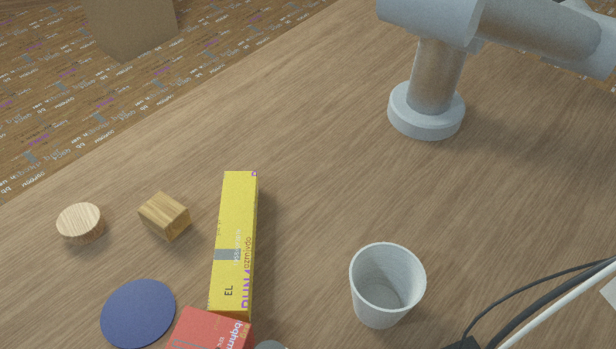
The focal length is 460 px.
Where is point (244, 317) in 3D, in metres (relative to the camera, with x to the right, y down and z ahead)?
(-0.074, 0.165, 0.531)

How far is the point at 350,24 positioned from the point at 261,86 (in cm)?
26.9

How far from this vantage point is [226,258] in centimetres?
55.8

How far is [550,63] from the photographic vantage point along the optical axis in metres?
0.767

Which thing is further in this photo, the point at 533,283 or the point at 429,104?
the point at 429,104

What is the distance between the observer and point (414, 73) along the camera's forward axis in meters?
0.706

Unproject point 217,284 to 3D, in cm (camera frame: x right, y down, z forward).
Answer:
(-10.5, 12.8, 53.6)

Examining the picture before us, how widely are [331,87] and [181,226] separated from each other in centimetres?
37.4

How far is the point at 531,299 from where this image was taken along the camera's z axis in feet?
1.882

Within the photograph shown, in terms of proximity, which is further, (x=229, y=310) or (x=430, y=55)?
(x=430, y=55)

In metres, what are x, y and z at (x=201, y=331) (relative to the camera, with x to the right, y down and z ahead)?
(-0.109, 0.160, 0.469)

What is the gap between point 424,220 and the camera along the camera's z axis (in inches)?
25.43

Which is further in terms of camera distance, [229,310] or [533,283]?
[229,310]

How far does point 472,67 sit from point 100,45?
1981 millimetres

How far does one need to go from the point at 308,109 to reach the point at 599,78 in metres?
0.472

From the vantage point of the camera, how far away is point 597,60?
0.714 metres

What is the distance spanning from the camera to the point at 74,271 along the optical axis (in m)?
0.585

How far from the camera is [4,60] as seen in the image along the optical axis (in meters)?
2.234

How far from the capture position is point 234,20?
98.47 inches

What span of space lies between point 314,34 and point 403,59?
0.188 m

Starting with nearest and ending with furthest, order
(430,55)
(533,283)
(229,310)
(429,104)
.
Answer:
(533,283) < (229,310) < (430,55) < (429,104)

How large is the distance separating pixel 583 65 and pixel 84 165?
0.793 m

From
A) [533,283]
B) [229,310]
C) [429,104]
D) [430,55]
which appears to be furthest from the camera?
[429,104]
